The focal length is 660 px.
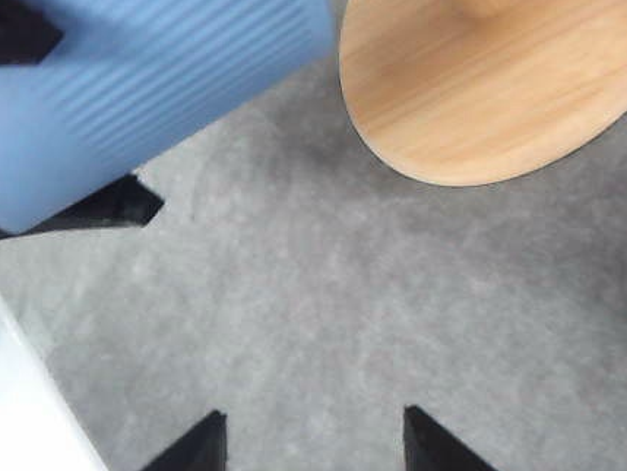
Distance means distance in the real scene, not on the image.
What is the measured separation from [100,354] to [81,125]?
0.928 feet

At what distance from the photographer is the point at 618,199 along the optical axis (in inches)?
8.88

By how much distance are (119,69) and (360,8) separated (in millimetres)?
200

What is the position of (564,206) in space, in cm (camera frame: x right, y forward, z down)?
(8.9, 23.7, -1.0)

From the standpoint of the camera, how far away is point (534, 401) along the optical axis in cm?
22.5

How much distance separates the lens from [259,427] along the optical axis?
0.301m

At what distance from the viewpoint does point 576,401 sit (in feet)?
0.709

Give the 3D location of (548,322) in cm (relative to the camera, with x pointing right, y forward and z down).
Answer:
(8.2, 22.9, 3.0)

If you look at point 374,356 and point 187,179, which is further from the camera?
point 187,179

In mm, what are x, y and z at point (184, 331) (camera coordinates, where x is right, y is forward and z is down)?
(-69, 353, 52)

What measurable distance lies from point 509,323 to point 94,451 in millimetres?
259

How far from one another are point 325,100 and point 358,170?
48mm

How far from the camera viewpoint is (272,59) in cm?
14.4

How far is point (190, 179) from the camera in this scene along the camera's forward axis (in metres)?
0.386

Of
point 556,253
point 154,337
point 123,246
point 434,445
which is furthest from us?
point 123,246

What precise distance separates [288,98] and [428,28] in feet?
0.302

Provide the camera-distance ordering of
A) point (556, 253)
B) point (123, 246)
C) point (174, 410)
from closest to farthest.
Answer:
point (556, 253) → point (174, 410) → point (123, 246)

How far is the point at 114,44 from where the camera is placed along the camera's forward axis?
5.35 inches

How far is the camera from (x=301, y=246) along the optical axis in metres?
0.315

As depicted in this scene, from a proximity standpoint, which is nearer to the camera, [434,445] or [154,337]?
[434,445]

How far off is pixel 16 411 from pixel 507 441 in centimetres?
35.1

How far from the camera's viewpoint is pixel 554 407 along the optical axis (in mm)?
220

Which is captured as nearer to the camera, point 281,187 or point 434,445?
point 434,445
